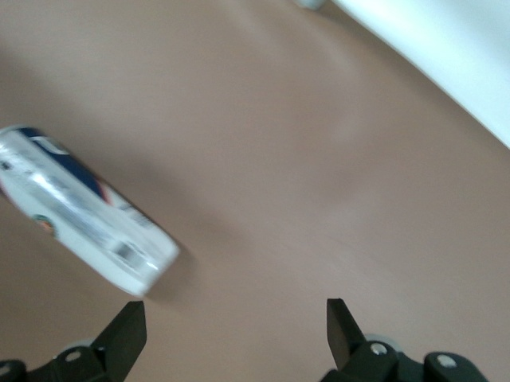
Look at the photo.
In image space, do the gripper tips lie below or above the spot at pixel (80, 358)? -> In the shot, the gripper tips are above the spot at pixel (80, 358).
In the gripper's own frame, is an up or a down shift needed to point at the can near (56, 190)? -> Go up.
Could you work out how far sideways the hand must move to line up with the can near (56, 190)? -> Looks like 7.3 inches left.
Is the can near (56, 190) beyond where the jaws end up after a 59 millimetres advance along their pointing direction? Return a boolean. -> true
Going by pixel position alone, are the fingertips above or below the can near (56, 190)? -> The fingertips appear below the can near (56, 190) in the photo.
